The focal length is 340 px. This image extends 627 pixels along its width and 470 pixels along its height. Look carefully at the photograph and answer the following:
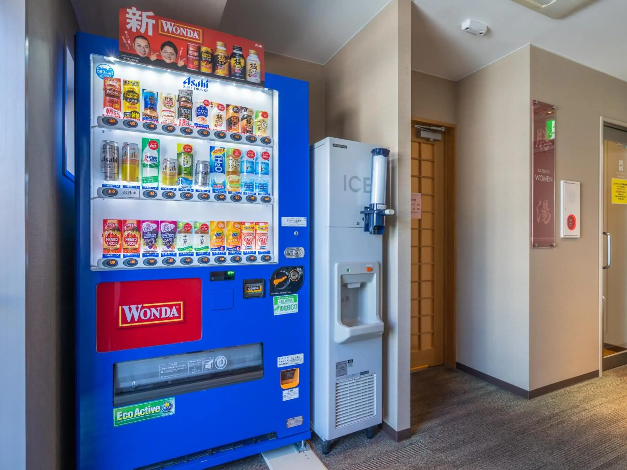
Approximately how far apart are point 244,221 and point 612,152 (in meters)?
3.87

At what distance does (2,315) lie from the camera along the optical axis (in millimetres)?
1136

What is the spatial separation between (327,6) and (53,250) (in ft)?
7.22

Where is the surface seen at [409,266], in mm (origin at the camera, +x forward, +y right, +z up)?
(2261, 651, -215)

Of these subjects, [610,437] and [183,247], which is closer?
[183,247]

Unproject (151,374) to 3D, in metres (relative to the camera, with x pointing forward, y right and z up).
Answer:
(1.71, -0.81, -0.70)

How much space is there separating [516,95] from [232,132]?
8.07 feet

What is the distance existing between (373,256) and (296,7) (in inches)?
70.1

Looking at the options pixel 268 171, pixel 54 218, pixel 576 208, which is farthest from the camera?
pixel 576 208

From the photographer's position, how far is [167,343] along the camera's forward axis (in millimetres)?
1721

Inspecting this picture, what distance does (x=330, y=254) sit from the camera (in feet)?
6.65

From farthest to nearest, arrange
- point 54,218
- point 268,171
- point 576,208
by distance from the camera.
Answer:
point 576,208
point 268,171
point 54,218

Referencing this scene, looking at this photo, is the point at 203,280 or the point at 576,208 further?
the point at 576,208

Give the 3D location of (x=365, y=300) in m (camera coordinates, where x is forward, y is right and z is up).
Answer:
(2.19, 0.34, -0.43)

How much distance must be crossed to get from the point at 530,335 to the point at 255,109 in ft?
8.87

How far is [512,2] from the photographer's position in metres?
2.23

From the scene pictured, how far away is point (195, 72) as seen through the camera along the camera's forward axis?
178cm

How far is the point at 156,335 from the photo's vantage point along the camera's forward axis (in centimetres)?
170

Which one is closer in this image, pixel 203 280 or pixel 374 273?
pixel 203 280

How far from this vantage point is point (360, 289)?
2222 mm

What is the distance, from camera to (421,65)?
3.12 meters

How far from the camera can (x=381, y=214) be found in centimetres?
207

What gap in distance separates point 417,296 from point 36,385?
116 inches
